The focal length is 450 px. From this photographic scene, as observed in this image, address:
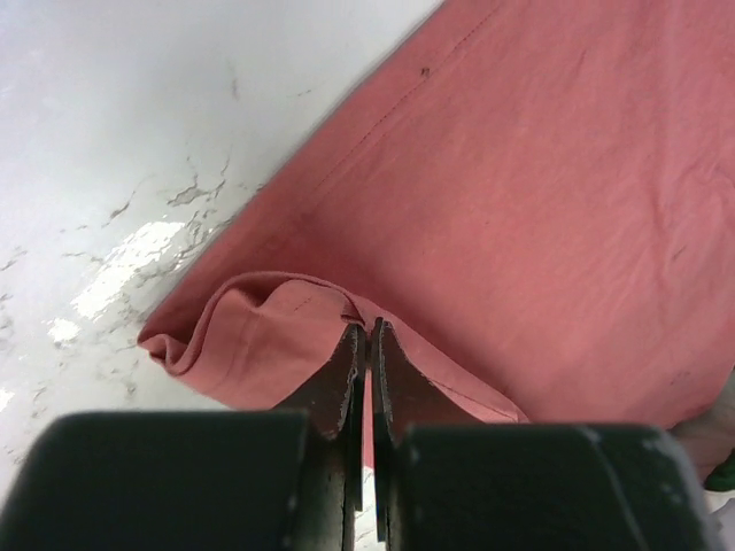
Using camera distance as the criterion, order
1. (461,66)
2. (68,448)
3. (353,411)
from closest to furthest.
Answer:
(68,448)
(353,411)
(461,66)

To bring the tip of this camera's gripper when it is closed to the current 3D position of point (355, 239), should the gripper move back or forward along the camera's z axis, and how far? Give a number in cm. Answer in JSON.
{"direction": "forward", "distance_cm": 4.7}

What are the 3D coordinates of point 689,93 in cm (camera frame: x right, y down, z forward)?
(18.1, -10.6, 25.5)

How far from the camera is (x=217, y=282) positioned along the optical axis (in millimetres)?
174

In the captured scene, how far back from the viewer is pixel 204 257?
0.167 m

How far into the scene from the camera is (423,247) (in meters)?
0.219

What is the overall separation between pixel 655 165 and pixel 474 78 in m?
0.164

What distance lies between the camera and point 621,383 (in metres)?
0.452

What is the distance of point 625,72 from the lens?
8.73 inches

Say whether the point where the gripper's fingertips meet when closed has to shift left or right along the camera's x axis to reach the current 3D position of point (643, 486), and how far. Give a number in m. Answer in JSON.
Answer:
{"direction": "right", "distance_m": 0.020}

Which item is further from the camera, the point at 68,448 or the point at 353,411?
the point at 353,411

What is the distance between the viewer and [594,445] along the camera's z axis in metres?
0.032

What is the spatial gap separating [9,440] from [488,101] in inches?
9.17

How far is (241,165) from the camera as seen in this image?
156mm

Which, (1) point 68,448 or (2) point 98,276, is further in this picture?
(2) point 98,276

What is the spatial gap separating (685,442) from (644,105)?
1.735ft

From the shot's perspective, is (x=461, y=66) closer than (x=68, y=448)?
No

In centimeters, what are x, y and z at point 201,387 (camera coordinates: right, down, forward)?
(-7.0, 4.4, 18.1)

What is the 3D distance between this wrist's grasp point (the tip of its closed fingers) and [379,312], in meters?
0.066

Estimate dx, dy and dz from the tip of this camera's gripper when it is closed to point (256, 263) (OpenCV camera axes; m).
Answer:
(-0.045, -0.024, 0.030)

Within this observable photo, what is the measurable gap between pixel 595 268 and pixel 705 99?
0.386 feet

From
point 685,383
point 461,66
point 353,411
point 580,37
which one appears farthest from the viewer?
point 685,383

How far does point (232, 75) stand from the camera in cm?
14.0

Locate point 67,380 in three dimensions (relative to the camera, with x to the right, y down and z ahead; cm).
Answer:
(-11.5, 3.9, 16.7)

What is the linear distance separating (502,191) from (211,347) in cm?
15.3

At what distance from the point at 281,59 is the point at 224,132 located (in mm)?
30

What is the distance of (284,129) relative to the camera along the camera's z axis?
15.6cm
